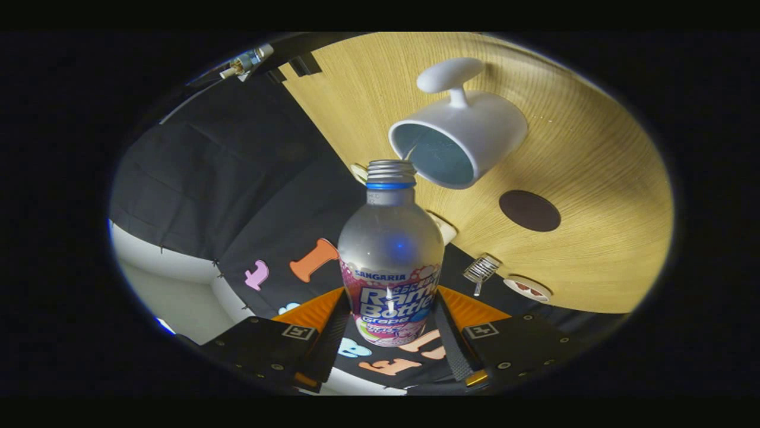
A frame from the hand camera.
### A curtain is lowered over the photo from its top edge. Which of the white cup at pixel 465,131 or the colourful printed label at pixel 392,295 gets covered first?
the white cup

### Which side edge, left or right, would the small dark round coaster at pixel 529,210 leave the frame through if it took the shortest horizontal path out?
right

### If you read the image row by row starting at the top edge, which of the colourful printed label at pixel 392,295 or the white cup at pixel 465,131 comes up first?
the white cup

